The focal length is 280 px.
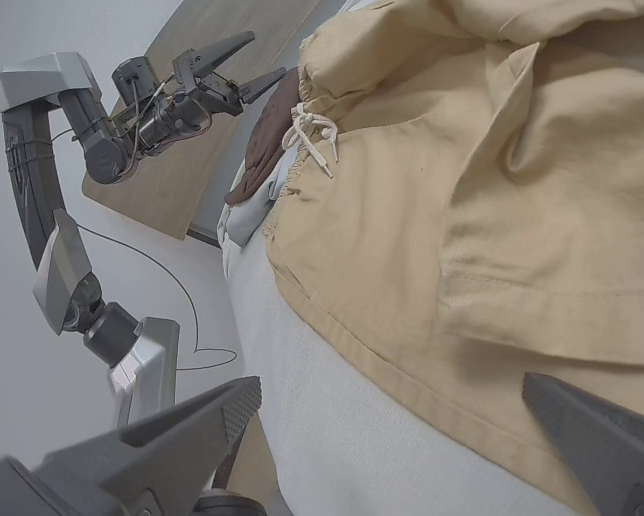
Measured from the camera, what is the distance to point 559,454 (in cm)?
5.3

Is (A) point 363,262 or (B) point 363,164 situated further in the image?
(B) point 363,164

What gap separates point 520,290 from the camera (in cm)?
7.7

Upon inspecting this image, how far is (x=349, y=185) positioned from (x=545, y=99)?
0.167 meters

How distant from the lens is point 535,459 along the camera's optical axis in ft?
0.191

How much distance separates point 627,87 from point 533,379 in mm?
109

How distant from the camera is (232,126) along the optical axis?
2.788 ft

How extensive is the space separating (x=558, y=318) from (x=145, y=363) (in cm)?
45.2

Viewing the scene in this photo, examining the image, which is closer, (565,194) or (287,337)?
(565,194)

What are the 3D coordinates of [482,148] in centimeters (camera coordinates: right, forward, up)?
(5.6, 8.3, 3.9)

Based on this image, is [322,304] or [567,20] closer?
[567,20]

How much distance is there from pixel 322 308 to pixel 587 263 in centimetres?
15.8

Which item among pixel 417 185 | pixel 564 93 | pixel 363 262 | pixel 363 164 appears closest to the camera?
pixel 564 93

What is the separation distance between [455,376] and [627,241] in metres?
0.078

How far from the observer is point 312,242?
240 mm

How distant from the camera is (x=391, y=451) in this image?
110 mm

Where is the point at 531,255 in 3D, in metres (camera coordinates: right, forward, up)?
(0.074, 0.081, 0.000)

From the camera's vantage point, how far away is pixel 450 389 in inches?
3.75

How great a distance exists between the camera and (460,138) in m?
0.131

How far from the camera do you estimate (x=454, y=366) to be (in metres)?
0.097

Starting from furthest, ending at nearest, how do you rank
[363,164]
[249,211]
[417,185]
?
[249,211] → [363,164] → [417,185]

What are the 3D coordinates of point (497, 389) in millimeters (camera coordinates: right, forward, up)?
(58, 79, -47)

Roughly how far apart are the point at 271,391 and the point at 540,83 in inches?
11.14
